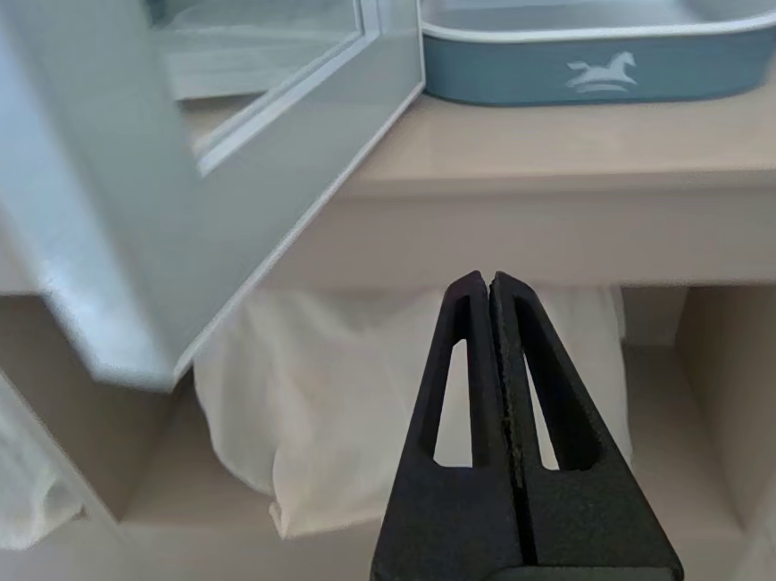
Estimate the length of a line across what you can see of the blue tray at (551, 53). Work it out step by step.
Physical size ≈ 29.8 cm
Edge pixels: (424, 53), (774, 53)
Size in pixels = 774 − 424 = 350 px
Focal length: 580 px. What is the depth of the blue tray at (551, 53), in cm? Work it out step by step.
Distance from the camera = focal length × physical size / size in pixels = 580 × 29.8 / 350 = 49.4 cm
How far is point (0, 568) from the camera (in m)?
0.879
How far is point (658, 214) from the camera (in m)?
0.422
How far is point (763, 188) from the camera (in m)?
0.403
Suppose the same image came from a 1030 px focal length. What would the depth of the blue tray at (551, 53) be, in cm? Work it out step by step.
Distance from the camera = focal length × physical size / size in pixels = 1030 × 29.8 / 350 = 87.7 cm
